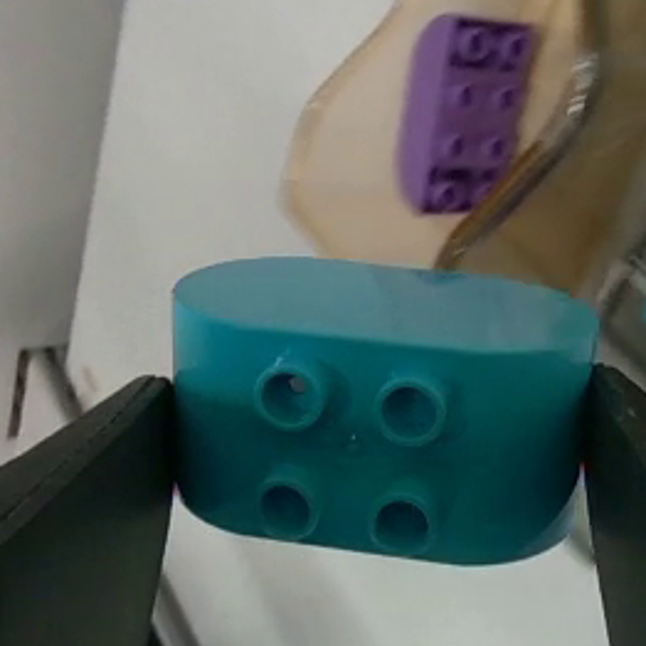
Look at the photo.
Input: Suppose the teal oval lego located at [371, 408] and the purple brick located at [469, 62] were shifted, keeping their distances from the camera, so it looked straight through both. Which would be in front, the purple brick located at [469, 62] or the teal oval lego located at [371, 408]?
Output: the teal oval lego
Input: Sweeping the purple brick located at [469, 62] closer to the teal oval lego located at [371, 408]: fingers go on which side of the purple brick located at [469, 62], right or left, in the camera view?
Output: right
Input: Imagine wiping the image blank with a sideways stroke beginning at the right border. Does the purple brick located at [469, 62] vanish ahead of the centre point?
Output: yes
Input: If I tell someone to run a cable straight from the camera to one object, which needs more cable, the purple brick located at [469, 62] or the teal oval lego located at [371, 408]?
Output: the purple brick
